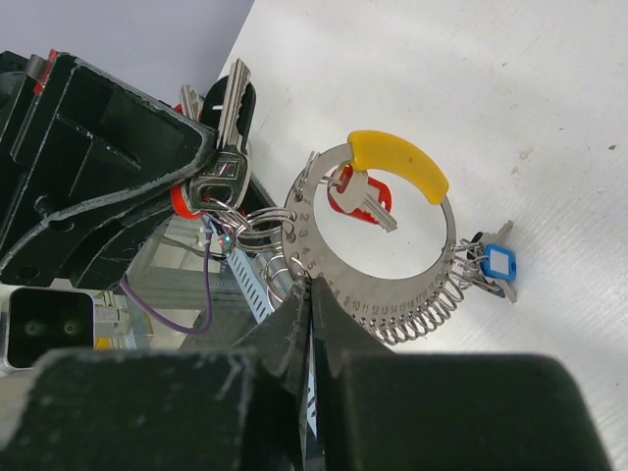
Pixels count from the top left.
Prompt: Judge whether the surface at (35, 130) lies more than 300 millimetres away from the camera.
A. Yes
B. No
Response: B

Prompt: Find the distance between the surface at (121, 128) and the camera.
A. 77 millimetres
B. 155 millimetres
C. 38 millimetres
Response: B

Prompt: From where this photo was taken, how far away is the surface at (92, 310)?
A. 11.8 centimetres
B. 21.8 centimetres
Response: B

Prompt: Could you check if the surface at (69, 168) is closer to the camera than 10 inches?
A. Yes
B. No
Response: A

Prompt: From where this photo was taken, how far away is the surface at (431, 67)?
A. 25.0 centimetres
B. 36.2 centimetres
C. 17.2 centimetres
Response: B

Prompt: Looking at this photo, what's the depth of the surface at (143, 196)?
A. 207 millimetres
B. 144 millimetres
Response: B

